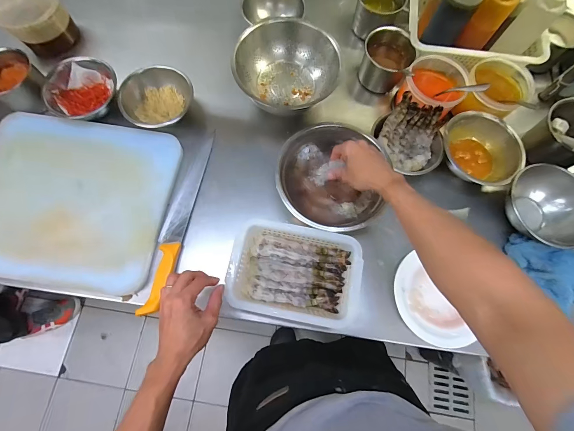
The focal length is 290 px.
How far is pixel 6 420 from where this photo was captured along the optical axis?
1249mm

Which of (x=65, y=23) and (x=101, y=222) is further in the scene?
(x=65, y=23)

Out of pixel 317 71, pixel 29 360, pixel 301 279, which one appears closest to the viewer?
pixel 301 279

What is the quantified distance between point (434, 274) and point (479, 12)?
59.2cm

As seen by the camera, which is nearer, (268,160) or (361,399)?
(361,399)

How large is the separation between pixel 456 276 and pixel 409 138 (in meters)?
0.383

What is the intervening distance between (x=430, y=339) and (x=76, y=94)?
0.902m

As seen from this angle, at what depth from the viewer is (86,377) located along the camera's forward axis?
1.271 meters

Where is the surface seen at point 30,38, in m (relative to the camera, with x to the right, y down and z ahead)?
(-0.583, -0.401, 0.650)

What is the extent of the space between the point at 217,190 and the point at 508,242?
62.1cm

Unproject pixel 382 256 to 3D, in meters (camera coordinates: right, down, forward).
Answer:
(0.196, 0.084, 0.589)

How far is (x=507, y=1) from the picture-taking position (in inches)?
22.36

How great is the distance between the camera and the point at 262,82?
26.36 inches

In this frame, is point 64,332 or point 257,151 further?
point 64,332

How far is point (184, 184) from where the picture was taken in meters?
0.608

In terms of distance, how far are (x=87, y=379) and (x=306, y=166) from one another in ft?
4.616

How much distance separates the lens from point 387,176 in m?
0.442

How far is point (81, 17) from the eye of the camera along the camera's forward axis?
74.5 centimetres

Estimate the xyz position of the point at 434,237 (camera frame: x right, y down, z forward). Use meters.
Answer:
(0.187, 0.027, 0.363)

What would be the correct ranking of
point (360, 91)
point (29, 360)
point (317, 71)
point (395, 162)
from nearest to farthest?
point (395, 162) → point (317, 71) → point (360, 91) → point (29, 360)

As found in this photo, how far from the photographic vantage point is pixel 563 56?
2.349ft

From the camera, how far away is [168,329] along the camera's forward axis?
15.69 inches

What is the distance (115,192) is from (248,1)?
0.563 meters
